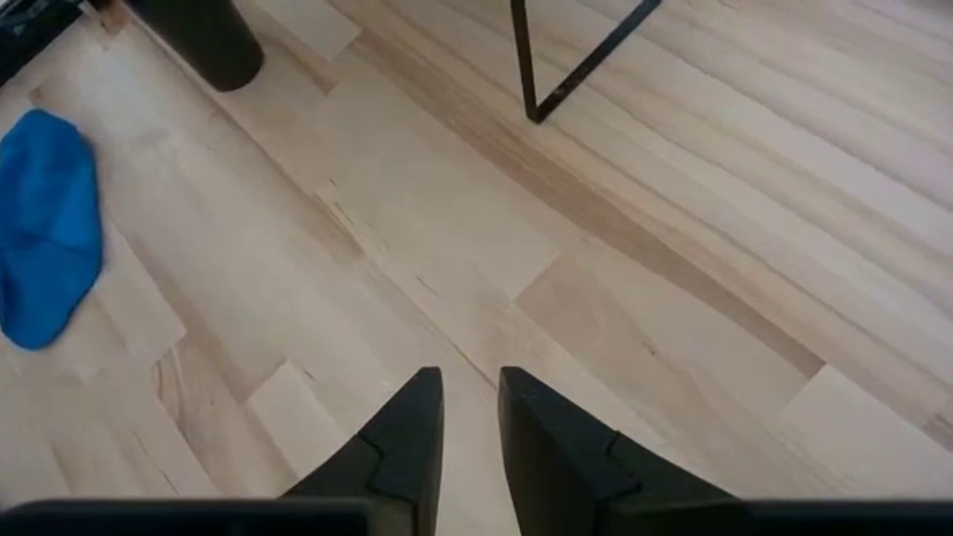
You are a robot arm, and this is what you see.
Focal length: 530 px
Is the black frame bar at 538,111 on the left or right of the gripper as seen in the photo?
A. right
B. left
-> A. right
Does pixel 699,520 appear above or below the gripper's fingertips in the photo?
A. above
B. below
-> B. below
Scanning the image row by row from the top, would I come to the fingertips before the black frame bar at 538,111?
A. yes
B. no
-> B. no
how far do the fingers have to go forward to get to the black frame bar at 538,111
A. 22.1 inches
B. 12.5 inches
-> B. 12.5 inches
